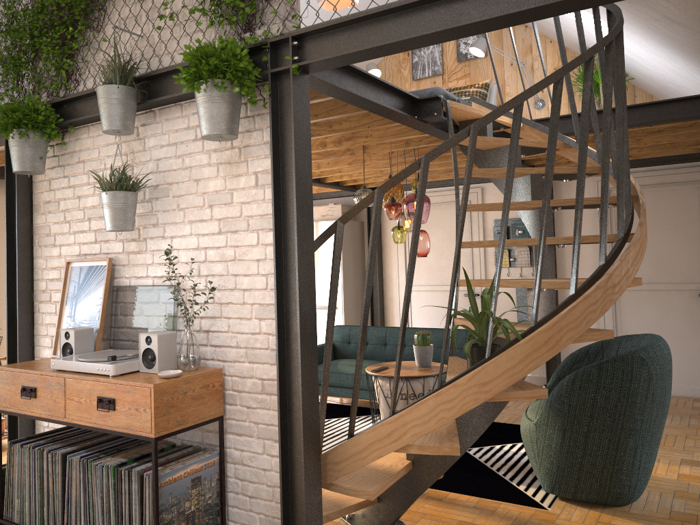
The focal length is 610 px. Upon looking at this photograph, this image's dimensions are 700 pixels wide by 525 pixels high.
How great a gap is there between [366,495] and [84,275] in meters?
2.06

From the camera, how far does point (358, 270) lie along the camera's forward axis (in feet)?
26.0

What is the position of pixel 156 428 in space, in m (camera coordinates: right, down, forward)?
(-0.84, 0.84, 2.64)

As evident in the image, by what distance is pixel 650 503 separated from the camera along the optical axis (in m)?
3.54

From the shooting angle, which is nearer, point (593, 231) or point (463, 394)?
point (463, 394)

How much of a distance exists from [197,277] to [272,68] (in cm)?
113

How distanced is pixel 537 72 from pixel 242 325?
5.27m

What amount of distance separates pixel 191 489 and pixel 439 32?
7.55 ft

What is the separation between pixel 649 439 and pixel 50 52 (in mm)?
4165

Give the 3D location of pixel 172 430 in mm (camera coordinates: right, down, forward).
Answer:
(-796, 868, 2717)

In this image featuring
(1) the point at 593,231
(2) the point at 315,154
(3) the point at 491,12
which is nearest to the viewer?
(3) the point at 491,12

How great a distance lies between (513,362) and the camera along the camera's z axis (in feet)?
8.54

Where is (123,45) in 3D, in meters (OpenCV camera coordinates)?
(-1.31, -1.10, 3.49)

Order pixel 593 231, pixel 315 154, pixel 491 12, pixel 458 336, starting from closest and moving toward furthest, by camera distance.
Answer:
pixel 491 12, pixel 315 154, pixel 458 336, pixel 593 231

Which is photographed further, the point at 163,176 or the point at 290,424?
the point at 163,176

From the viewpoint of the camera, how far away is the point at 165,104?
3.27m

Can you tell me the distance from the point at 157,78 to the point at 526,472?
3420 mm

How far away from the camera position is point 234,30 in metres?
3.04

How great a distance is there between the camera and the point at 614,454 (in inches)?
134

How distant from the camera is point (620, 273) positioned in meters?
2.84

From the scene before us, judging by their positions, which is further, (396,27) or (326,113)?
(326,113)

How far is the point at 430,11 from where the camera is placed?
243 centimetres

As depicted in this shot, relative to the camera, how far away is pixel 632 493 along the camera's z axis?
345 centimetres
